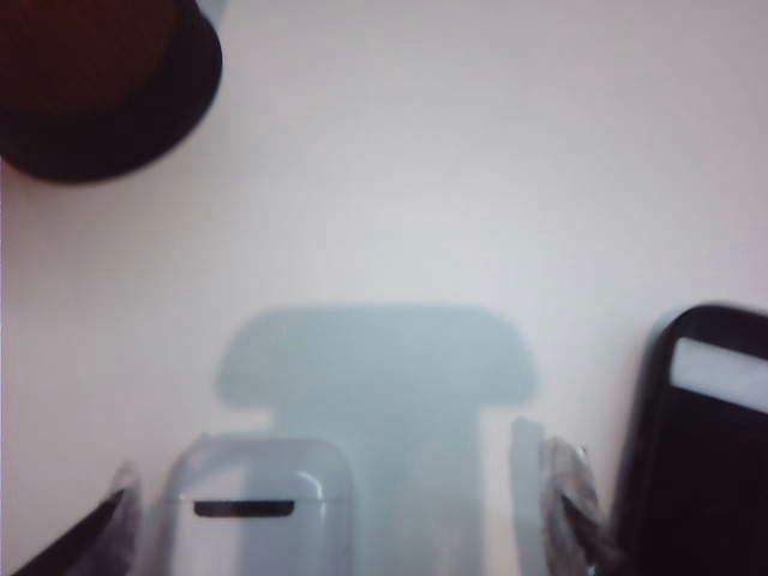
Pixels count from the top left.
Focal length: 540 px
The lateral move that lines the hand up with the phone at pixel column 691, row 501 is 7.4 cm to the right.
The depth of the phone at pixel column 691, row 501 is 12.0 cm.
